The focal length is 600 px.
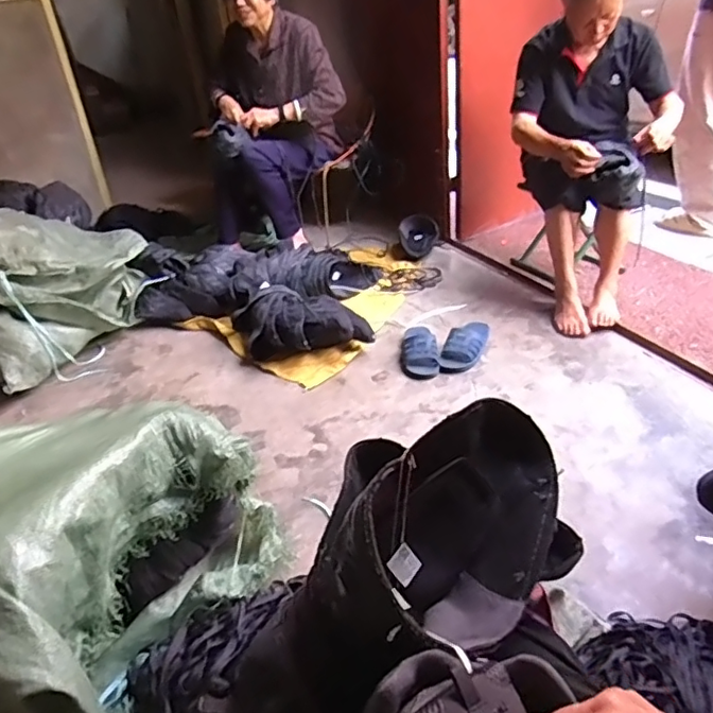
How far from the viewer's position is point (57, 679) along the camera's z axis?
671mm

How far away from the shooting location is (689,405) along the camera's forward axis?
4.609ft

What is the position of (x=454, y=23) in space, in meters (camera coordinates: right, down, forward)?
(0.341, -1.155, 2.068)

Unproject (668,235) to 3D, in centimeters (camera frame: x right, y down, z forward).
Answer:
(129.0, -50.2, 246.0)

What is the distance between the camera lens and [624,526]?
3.727ft

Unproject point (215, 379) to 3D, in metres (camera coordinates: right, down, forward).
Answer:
(-0.406, 0.066, 1.720)

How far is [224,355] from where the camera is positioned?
1839 mm

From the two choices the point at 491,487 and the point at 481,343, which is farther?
the point at 481,343

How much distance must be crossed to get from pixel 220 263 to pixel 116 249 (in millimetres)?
380

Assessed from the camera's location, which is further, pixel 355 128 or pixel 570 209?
pixel 355 128

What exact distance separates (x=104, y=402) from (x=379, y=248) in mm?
1237

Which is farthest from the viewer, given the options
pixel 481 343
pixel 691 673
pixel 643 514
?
pixel 481 343

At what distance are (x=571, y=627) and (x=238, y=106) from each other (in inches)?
80.79

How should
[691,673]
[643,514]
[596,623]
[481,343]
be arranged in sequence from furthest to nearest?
[481,343], [643,514], [596,623], [691,673]

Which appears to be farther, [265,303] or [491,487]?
[265,303]

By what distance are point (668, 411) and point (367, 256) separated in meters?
1.340

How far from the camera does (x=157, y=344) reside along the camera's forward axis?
194.2 cm

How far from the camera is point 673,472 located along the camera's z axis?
4.034ft

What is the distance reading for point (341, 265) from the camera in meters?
2.118

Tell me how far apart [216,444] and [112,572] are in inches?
9.85

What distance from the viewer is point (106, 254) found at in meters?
2.098

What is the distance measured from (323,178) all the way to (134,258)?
2.848 feet

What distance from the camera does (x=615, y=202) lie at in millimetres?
1705
